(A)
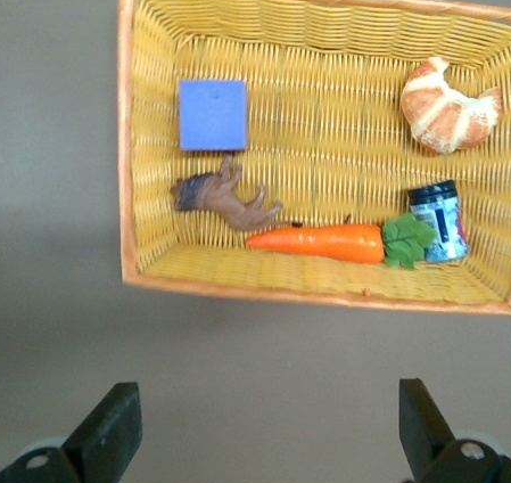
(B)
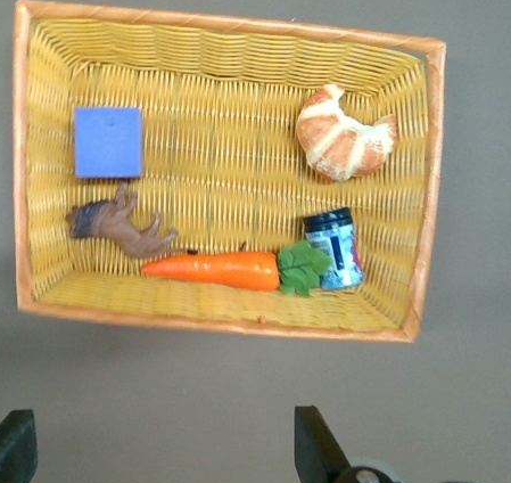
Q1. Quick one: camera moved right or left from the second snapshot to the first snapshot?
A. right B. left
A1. B

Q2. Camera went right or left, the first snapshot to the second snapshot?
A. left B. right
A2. B

